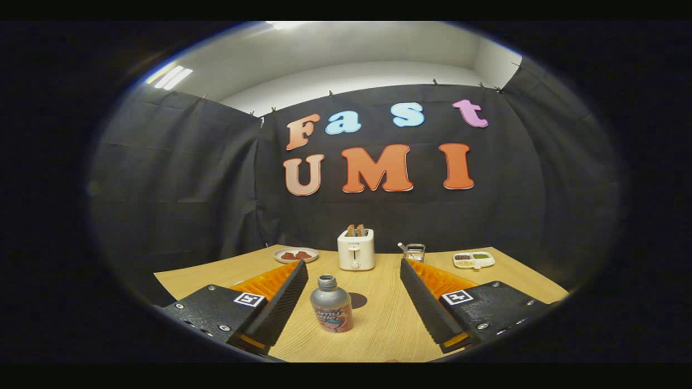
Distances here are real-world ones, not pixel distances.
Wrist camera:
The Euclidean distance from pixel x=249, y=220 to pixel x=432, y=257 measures 108.2 centimetres.
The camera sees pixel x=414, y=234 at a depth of 87.8 centimetres.
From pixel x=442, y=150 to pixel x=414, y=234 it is 52.4 centimetres.
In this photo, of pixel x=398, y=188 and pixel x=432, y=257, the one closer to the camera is pixel x=432, y=257.
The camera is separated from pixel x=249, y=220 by 106.1 centimetres.
